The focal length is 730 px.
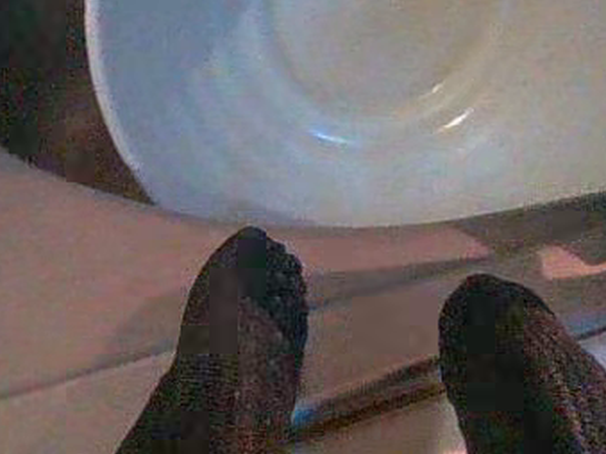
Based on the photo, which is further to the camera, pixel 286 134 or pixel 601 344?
pixel 286 134

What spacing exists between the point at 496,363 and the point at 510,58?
0.137 m

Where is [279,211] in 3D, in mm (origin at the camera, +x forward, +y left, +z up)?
(184, 6, 3)

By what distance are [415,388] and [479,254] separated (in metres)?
0.041

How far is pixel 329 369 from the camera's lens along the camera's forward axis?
116 mm

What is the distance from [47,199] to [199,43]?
0.180 ft

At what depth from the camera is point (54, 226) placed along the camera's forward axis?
0.142 m

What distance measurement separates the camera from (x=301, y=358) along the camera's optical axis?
0.095m

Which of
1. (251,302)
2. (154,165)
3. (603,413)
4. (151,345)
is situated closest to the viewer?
(603,413)

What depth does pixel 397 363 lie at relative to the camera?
0.118m

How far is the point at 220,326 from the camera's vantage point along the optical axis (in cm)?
8.1

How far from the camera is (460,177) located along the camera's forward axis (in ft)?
0.643

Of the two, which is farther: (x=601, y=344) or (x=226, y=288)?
(x=601, y=344)

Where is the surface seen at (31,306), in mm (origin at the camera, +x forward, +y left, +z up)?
(127, 48, -14)

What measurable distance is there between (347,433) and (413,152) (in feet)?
0.339

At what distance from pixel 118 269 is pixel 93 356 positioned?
2.1 centimetres

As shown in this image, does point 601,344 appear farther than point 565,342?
Yes

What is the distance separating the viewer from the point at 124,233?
14.1 centimetres

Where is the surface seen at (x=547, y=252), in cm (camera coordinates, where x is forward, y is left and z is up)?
(15.1, -5.1, -0.6)

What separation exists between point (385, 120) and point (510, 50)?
0.125 feet

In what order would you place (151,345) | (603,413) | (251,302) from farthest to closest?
(151,345), (251,302), (603,413)

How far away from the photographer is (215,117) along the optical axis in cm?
18.6

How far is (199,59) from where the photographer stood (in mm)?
179
